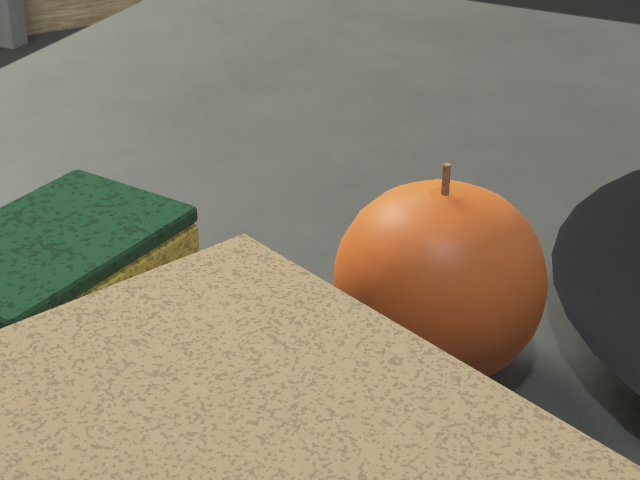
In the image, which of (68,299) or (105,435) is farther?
(68,299)

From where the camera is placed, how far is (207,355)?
0.311 meters

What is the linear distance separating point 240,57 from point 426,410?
397 millimetres

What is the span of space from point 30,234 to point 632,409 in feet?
0.677

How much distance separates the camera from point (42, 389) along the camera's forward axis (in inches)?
11.68

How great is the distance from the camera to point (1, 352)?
1.022ft

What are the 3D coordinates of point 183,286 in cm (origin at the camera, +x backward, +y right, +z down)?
(-34.3, -4.1, 1.4)

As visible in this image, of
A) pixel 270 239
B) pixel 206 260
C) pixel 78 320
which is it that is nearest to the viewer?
pixel 78 320

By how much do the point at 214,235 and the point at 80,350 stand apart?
15.7 centimetres

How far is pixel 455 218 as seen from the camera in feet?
1.132

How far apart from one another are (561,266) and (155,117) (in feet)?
0.812

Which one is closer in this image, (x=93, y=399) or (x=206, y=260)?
(x=93, y=399)

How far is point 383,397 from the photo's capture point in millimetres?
294

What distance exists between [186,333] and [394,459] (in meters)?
0.077

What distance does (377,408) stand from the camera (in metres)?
0.290

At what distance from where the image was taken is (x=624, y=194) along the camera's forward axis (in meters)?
0.461

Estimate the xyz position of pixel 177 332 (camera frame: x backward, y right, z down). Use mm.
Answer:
(-321, -40, 26)

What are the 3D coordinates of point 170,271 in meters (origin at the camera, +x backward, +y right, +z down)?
(-0.350, -0.046, 0.010)

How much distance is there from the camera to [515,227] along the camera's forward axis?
351 mm

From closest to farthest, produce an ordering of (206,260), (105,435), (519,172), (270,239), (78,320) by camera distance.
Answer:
(105,435)
(78,320)
(206,260)
(270,239)
(519,172)

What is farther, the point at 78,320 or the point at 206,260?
the point at 206,260

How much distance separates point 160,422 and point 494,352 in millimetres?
113

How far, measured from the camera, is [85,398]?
11.55 inches
